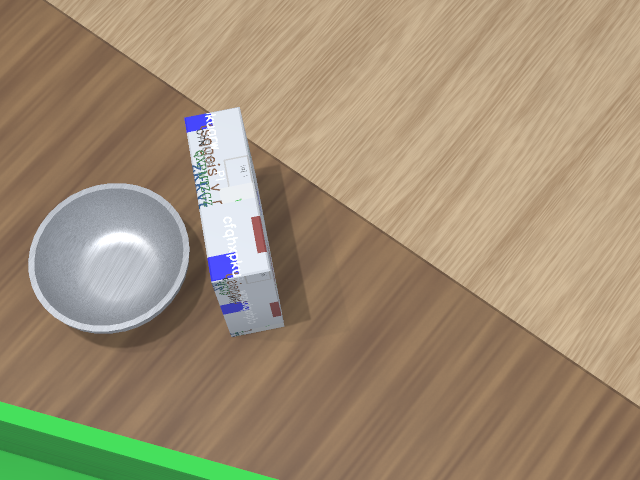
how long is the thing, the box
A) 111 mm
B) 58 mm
A)
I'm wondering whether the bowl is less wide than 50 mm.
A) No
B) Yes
A)
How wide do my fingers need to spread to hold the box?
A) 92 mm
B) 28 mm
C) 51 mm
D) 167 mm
B)
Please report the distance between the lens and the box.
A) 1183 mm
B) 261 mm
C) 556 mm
C)
